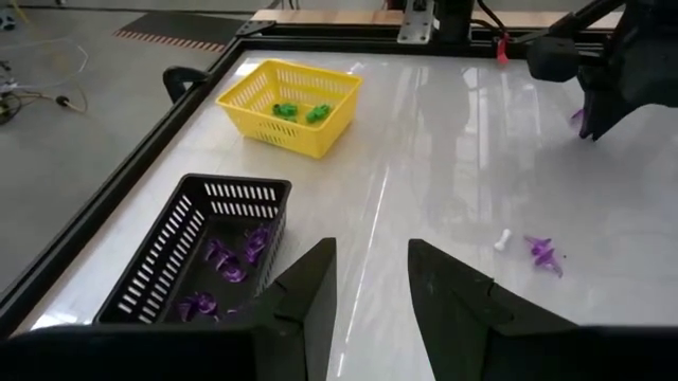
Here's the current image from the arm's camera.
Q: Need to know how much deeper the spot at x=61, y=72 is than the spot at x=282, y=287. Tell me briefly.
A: by 243.2 centimeters
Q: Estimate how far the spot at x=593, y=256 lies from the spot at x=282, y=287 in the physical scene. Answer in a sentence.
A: I'd say 33.6 centimeters.
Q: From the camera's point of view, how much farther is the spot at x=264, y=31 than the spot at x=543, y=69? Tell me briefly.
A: 29.9 centimeters, approximately.
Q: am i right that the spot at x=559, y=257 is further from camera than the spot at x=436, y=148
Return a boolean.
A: false
